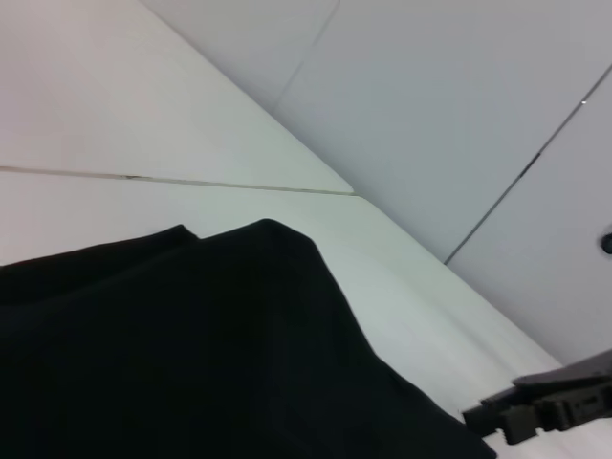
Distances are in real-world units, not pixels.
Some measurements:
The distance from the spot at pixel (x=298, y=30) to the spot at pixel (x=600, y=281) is 22.5 in.
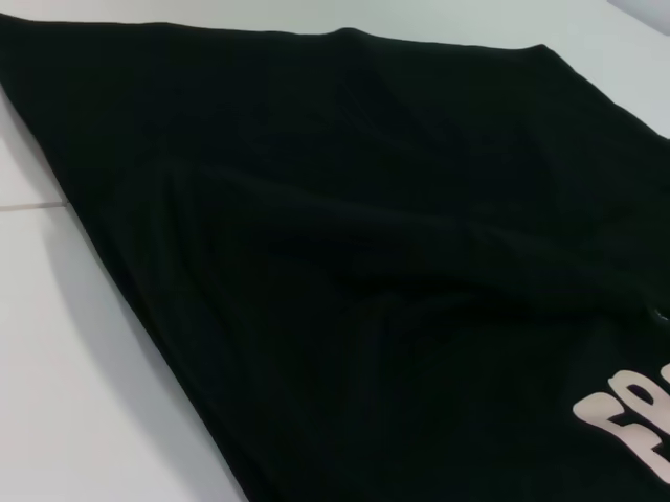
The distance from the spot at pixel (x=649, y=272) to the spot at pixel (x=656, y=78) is 16.1 in.
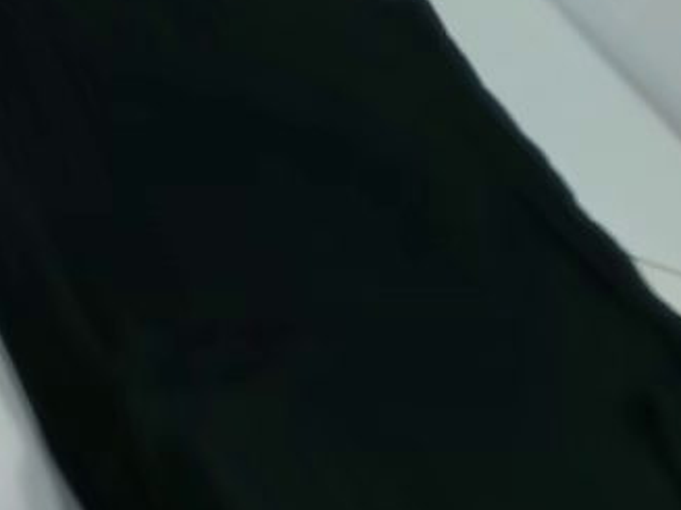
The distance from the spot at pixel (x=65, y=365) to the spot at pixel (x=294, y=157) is 8.5 in.
